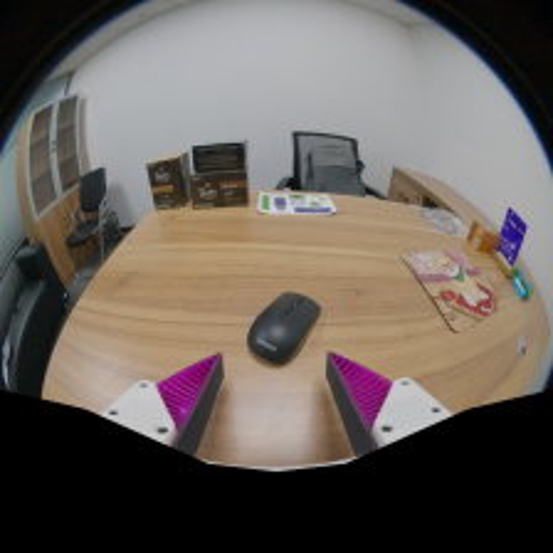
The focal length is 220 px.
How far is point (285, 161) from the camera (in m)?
1.50
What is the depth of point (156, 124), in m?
1.21
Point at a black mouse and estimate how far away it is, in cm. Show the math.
Location: (277, 332)
Edge pixels: (263, 313), (302, 339)
Size in the image = sqrt((302 - 263)^2 + (339 - 313)^2) = 47 px
True size: about 5.3 cm
Depth = focal length * true size / size in the image = 220 * 5.3 / 47 = 24.8 cm
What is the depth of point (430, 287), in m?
0.32
